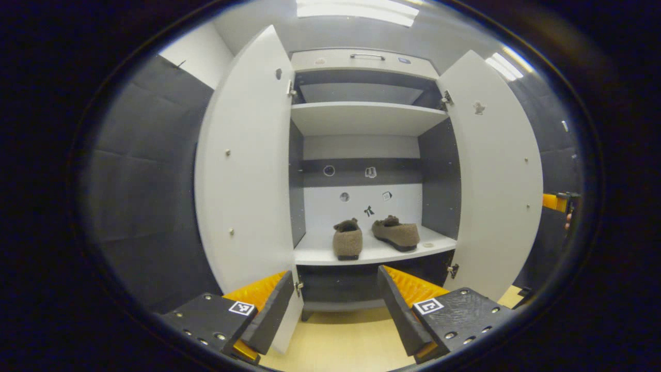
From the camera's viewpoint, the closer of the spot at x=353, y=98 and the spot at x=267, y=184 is the spot at x=267, y=184.
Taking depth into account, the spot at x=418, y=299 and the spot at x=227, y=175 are 23.5cm apart.
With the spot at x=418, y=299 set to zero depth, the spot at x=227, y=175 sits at 9.6cm.
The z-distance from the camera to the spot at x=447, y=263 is 38.9cm.
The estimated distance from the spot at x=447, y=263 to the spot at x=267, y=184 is 59.1cm.
